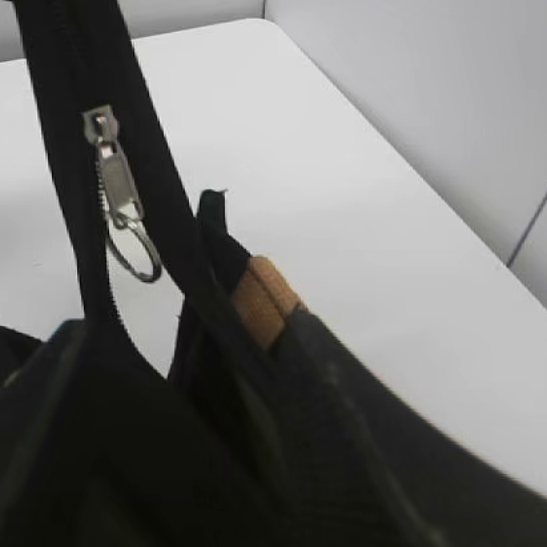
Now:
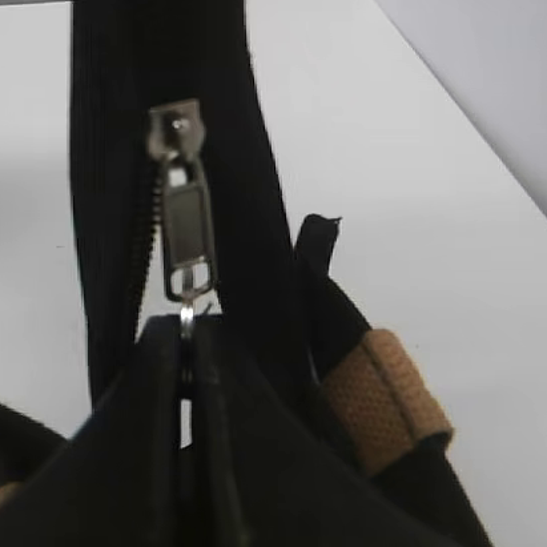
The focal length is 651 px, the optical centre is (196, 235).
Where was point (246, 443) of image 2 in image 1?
on the gripper
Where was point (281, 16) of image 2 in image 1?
[203, 52]
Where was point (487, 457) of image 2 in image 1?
[399, 384]
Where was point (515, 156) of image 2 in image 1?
[409, 146]
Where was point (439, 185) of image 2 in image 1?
[348, 177]
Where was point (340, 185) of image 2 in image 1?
[265, 187]
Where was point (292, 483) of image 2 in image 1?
on the gripper
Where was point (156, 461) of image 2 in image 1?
on the gripper
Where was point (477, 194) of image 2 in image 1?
[379, 181]
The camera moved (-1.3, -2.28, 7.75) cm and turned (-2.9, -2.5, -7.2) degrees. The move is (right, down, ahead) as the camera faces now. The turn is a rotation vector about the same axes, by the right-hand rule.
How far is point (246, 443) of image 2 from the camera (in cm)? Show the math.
In image 1: it moves with the camera, so can't triangulate
Estimated depth ≈ 7.8 cm
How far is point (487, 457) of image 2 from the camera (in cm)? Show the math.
In image 1: (399, 384)
Lens distortion: small
Corrected for the turn = (399, 384) rotated by (2.9, 2.5, 7.2) degrees = (410, 378)
Shift in y = 378 − 457 = -79 px
Pixels from centre = 378 − 235 = 143 px
Depth = (focal length × move down − pixels from centre × move ahead) / shift = (651 × (-2.28) − 143 × 7.75) / (-79) = (-1484.28 − 1108.25) / (-79) = -2592.53 / (-79) = 32.8 cm
